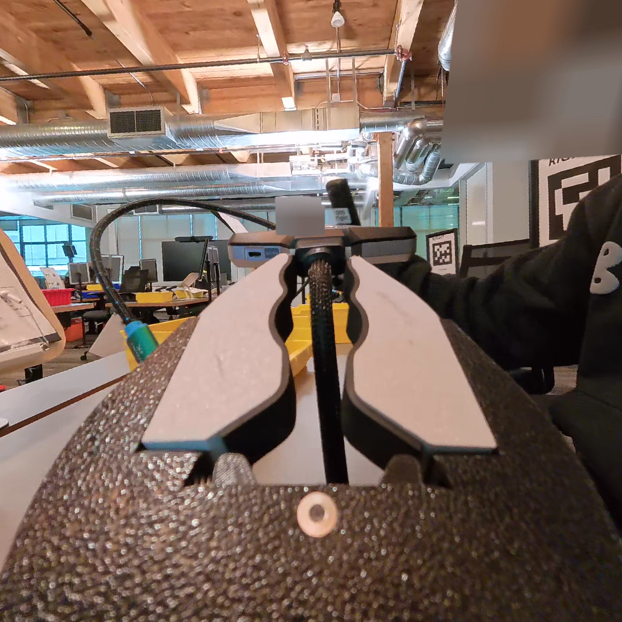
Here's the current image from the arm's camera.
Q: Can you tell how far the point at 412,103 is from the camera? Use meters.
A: 3.67 metres
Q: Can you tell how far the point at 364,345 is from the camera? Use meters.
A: 0.08 metres
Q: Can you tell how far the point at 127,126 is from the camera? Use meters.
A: 3.63 metres
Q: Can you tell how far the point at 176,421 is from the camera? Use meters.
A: 0.07 metres
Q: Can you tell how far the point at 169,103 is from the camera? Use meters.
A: 4.28 metres
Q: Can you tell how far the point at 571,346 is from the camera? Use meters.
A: 0.42 metres
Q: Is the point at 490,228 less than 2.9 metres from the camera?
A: nope
